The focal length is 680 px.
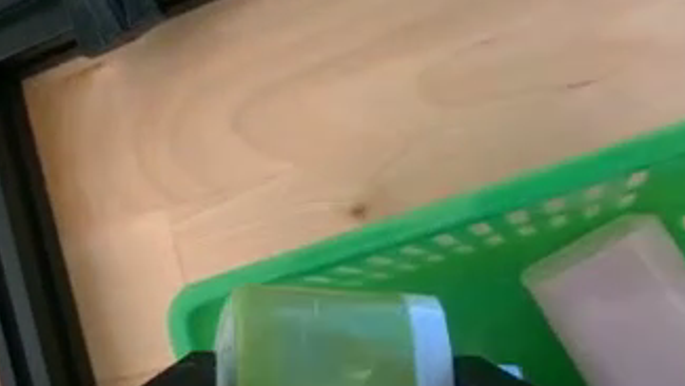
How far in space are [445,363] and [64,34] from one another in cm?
14.2

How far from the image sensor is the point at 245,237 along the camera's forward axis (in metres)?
0.193

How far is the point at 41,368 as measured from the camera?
190mm

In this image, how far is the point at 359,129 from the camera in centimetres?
18.4

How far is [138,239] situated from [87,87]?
49 mm

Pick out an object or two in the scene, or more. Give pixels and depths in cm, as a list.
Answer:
- pale green block (329, 380): 9.9 cm

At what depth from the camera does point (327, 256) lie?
0.417ft

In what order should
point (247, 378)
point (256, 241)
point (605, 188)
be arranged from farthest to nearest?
1. point (256, 241)
2. point (605, 188)
3. point (247, 378)

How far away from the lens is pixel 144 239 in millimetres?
201

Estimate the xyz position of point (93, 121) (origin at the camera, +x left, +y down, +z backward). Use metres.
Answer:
(0.076, -0.022, -0.205)

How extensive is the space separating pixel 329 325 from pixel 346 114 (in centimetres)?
9.2

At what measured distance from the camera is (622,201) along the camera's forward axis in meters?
0.127

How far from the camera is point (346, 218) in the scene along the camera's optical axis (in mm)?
185

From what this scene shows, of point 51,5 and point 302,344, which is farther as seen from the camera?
point 51,5

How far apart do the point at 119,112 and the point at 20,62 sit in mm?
33

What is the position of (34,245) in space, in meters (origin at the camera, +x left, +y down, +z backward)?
(0.095, 0.016, -0.201)

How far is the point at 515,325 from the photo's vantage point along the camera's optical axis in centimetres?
16.7

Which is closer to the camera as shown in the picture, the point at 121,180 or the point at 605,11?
the point at 605,11
